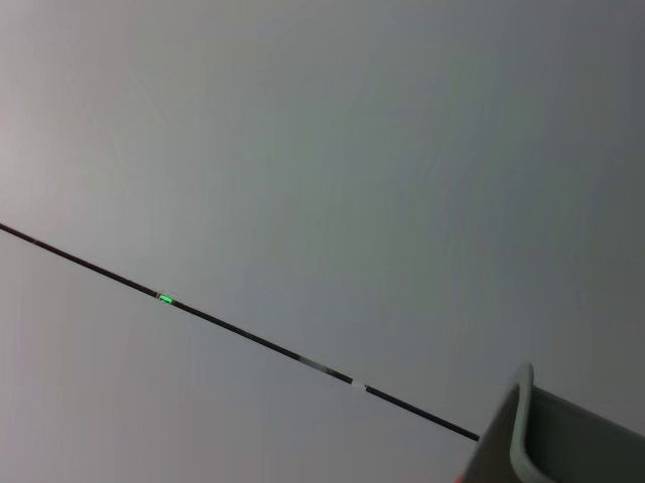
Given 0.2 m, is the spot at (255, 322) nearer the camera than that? nope
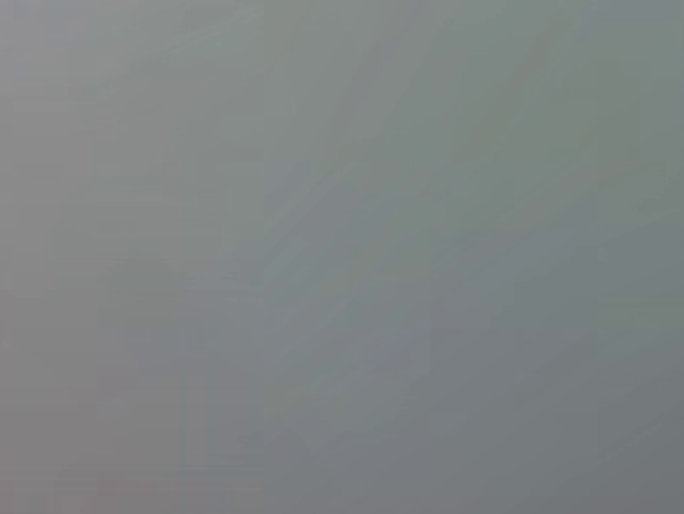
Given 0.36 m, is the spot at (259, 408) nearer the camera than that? nope
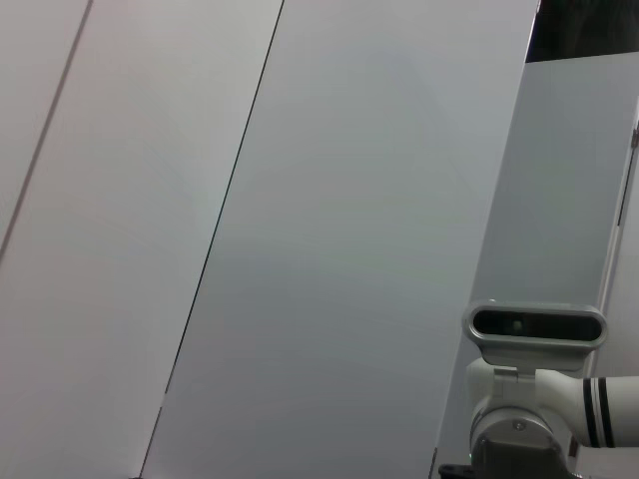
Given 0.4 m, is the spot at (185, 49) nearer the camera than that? nope
